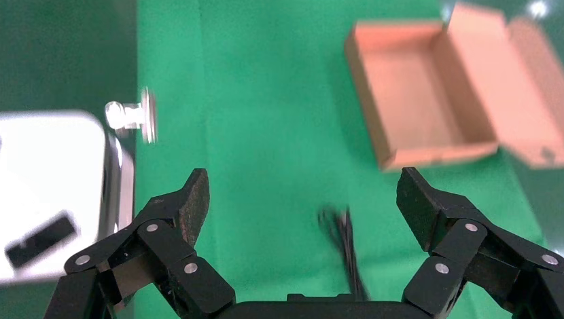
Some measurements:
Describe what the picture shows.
A black two-fingered gripper is held above a green cloth with an open cardboard box, some thin dark items and a small shiny object on it, beside a white object at the left.
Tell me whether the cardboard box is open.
Yes, it is open.
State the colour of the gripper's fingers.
The gripper's fingers are black.
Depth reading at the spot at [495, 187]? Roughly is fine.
0.45 m
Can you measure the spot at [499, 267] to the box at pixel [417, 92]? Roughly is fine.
0.44 m
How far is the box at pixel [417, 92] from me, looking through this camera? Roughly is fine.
0.48 m
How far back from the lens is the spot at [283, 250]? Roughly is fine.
0.37 m
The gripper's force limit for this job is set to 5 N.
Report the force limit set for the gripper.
The gripper's force limit is 5 N.
